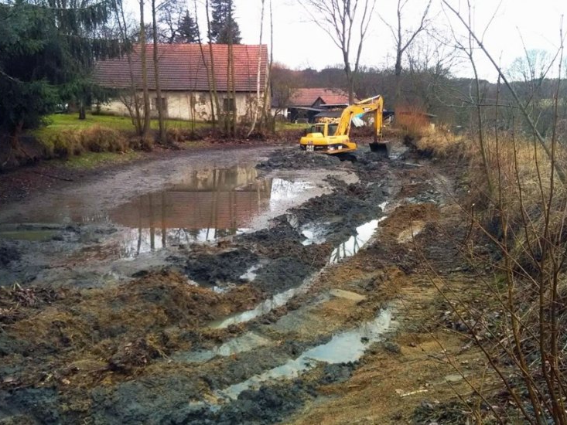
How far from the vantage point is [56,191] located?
16.5 m

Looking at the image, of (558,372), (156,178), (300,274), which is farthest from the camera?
(156,178)

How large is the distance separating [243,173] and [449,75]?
12.1 m

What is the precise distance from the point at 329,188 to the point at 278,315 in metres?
11.3

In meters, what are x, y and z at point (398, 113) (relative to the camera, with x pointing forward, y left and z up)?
(33.18, -6.95, 5.99)

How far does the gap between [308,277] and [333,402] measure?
4.16 metres

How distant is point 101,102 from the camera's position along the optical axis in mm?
20794

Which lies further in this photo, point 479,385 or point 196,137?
point 196,137

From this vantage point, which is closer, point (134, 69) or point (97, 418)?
point (97, 418)

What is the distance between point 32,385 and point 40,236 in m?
6.58

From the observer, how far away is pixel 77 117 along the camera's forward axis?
3330cm

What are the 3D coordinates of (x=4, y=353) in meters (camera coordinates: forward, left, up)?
(5.95, 3.00, -1.52)

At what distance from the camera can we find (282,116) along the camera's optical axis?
171ft

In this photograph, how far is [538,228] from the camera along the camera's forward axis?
26.2 ft

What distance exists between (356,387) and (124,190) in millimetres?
13530

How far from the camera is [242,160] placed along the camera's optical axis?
90.4ft

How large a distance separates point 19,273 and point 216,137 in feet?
88.9

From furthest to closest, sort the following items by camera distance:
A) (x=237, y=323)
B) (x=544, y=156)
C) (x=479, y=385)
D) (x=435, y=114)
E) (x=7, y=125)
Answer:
(x=435, y=114) → (x=7, y=125) → (x=544, y=156) → (x=237, y=323) → (x=479, y=385)

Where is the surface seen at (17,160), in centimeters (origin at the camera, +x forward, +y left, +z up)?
(1776, 855, 168)

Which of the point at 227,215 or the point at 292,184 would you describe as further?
the point at 292,184

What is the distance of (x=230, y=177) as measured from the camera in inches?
847

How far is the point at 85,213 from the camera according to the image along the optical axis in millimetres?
13743

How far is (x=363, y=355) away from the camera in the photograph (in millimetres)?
6346
